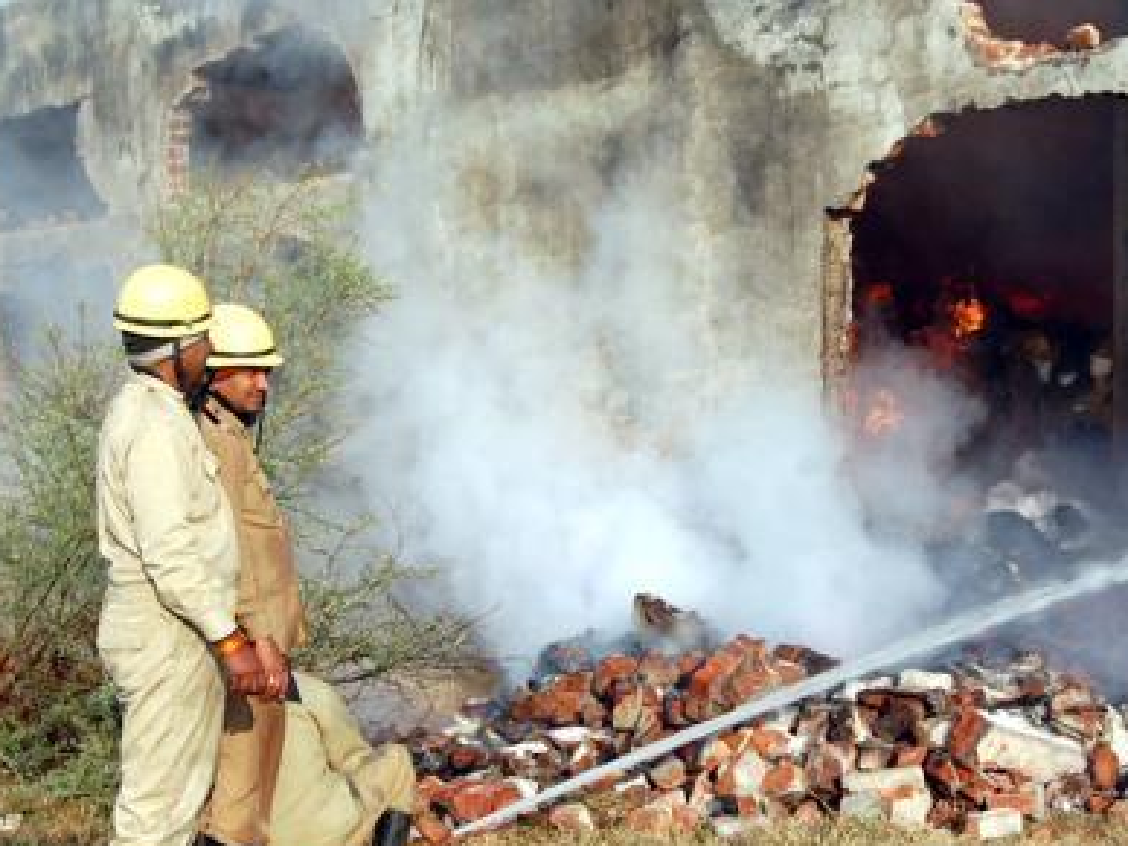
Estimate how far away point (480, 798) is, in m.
6.035
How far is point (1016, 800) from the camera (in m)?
5.996
